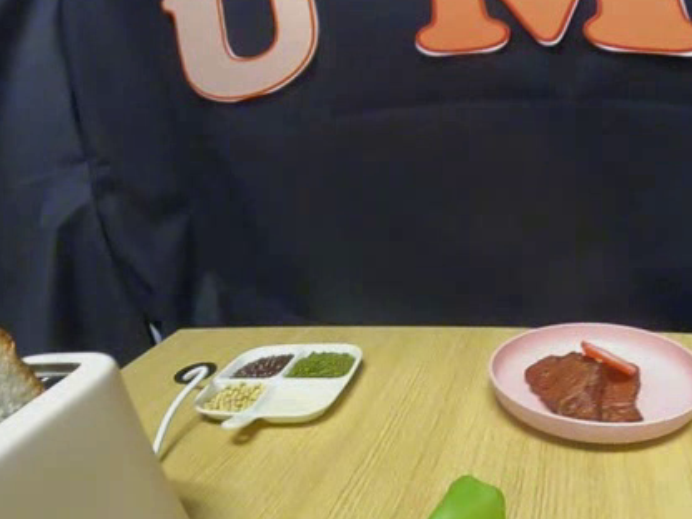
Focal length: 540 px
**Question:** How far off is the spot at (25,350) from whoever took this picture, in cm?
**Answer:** The distance between the lens and the spot at (25,350) is 88.3 cm.

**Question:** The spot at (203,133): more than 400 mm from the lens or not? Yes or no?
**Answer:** yes

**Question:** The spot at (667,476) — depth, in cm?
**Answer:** The distance from the camera to the spot at (667,476) is 32.0 cm.

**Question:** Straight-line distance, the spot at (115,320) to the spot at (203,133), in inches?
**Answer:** The distance from the spot at (115,320) to the spot at (203,133) is 17.2 in.

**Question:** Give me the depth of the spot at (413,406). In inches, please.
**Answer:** The spot at (413,406) lies at roughly 19.6 in from the camera.

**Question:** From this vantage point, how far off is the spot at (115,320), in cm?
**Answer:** The spot at (115,320) appears at a camera distance of 100.6 cm.

